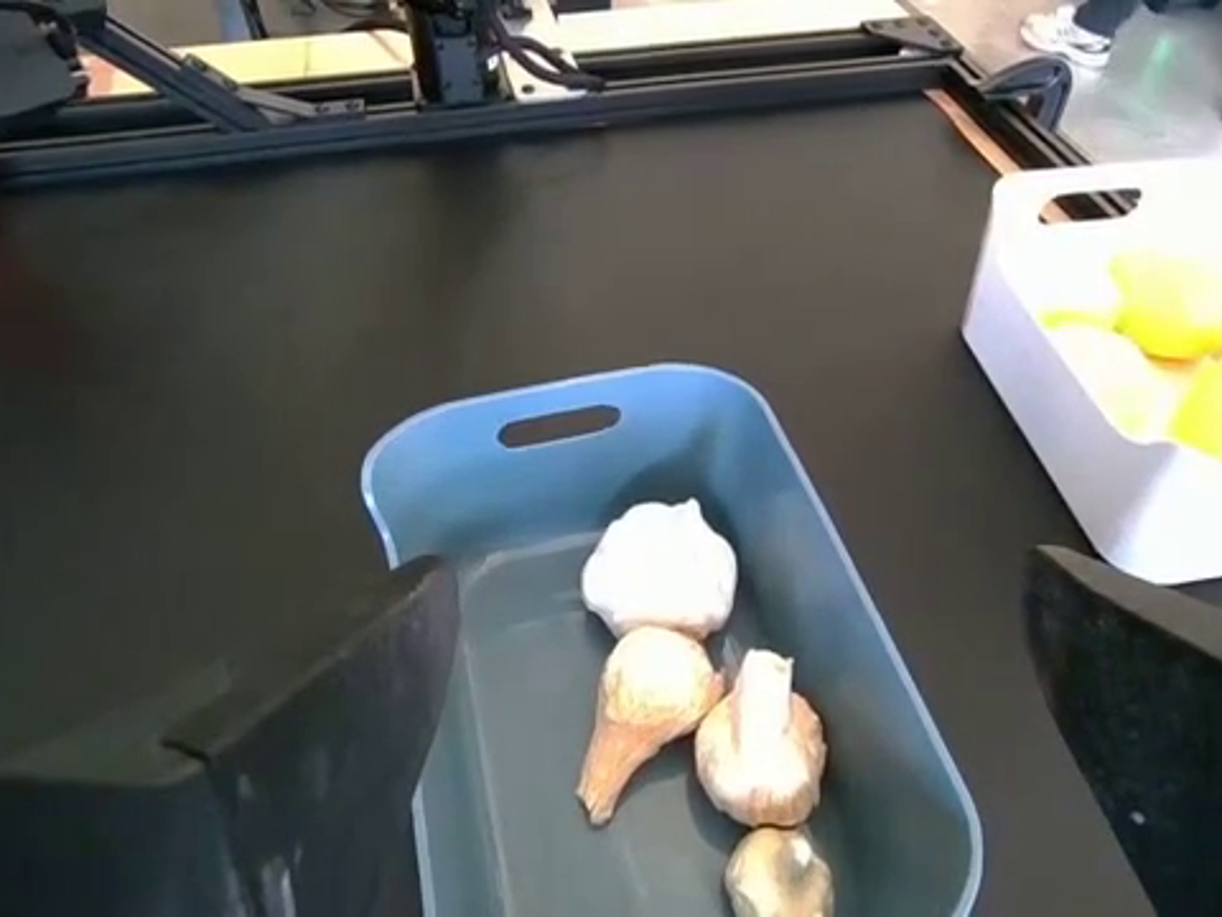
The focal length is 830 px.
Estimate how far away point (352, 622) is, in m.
0.082
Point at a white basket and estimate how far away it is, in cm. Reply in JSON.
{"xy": [1190, 520], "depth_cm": 31.9}
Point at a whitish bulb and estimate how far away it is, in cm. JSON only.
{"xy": [663, 571], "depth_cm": 30.0}
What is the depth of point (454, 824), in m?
0.262
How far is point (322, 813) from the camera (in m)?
0.071
